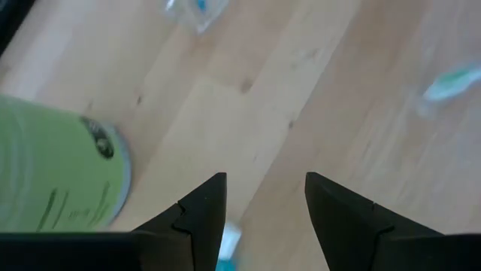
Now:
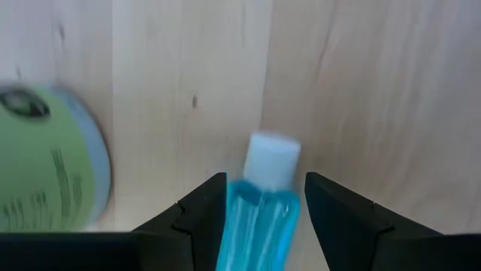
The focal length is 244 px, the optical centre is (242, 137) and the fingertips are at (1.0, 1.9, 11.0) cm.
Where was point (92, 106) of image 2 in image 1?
[136, 154]
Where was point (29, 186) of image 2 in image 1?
[86, 203]
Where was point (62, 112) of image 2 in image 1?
[117, 156]
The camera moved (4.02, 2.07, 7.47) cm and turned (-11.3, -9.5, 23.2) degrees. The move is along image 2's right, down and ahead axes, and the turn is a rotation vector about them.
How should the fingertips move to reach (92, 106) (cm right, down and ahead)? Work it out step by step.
Same point in image 1: (136, 154)
Lens distortion: small
Corrected for the turn = (136, 154) rotated by (11.3, 9.5, -23.2) degrees = (186, 138)
Disparity in x = 186 - 92 = 94 px
Pixels from centre = 186 - 242 = -56 px
Depth = (focal length * move right - pixels from centre * move ahead) / disparity = (244 * 4.02 - (-56) * 7.47) / 94 = (980.88 - (-418.32)) / 94 = 1399.2 / 94 = 14.9 cm
Right of the camera = (x - centre x) * depth / focal length = (92 - 242) * 14.9 / 244 = -9.2 cm
Down from the camera = (y - centre y) * depth / focal length = (106 - 137) * 14.9 / 244 = -1.9 cm
Offset = (right, down, depth) - fingertips = (-9.2, -1.9, 14.9) - (1.0, 1.9, 11.0) = (-10.2, -3.8, 3.9) cm
If I closed now, would that point be between the fingertips? no
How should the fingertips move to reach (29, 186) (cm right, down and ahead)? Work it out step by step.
Same point in image 1: (86, 203)
Lens distortion: small
Corrected for the turn = (86, 203) rotated by (11.3, 9.5, -23.2) degrees = (167, 193)
Disparity in x = 167 - 29 = 138 px
Pixels from centre = 167 - 242 = -75 px
Depth = (focal length * move right - pixels from centre * move ahead) / disparity = (244 * 4.02 - (-75) * 7.47) / 138 = (980.88 - (-560.25)) / 138 = 1541.13 / 138 = 11.2 cm
Right of the camera = (x - centre x) * depth / focal length = (29 - 242) * 11.2 / 244 = -9.8 cm
Down from the camera = (y - centre y) * depth / focal length = (186 - 137) * 11.2 / 244 = 2.2 cm
Offset = (right, down, depth) - fingertips = (-9.8, 2.2, 11.2) - (1.0, 1.9, 11.0) = (-10.8, 0.3, 0.2) cm
If I closed now, would that point be between the fingertips? no
